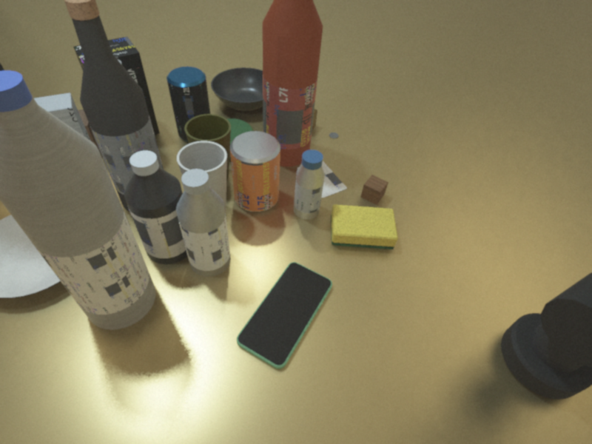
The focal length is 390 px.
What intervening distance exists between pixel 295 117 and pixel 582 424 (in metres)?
0.552

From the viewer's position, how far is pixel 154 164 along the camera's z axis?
448 mm

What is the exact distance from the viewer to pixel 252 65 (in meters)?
0.943

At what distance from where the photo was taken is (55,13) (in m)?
1.069

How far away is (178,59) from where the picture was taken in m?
0.941

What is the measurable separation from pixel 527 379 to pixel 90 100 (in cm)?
61.9

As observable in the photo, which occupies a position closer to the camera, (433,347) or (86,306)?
(86,306)

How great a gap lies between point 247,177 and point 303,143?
156mm

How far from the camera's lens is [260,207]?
2.022 ft

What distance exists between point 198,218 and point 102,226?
0.369 feet

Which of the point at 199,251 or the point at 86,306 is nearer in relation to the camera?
the point at 86,306

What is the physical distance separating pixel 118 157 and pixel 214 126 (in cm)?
17.2

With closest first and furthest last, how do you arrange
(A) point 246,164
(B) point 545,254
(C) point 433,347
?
1. (C) point 433,347
2. (A) point 246,164
3. (B) point 545,254

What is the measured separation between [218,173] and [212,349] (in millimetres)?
231

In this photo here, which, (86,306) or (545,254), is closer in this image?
(86,306)

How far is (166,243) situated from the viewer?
1.700 ft

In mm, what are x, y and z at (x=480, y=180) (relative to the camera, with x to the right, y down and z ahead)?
(341, -77, 712)

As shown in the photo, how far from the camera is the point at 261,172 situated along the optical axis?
0.561 m

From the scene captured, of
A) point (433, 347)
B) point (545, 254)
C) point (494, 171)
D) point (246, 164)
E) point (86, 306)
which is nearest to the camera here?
point (86, 306)

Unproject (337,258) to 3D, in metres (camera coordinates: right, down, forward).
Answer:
(0.061, 0.055, 0.576)

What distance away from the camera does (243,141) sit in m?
0.570

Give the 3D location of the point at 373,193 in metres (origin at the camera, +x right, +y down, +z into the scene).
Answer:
(0.129, -0.047, 0.641)

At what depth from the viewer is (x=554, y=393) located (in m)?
0.444
